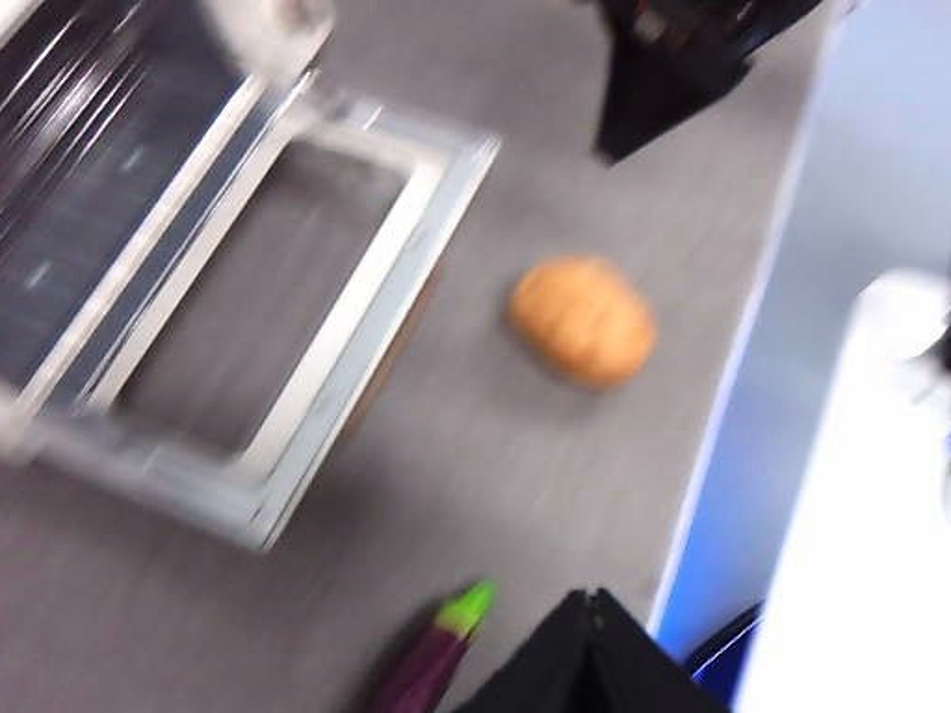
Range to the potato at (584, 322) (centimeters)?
~48.5 centimeters.
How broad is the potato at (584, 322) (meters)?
~0.091 meters.
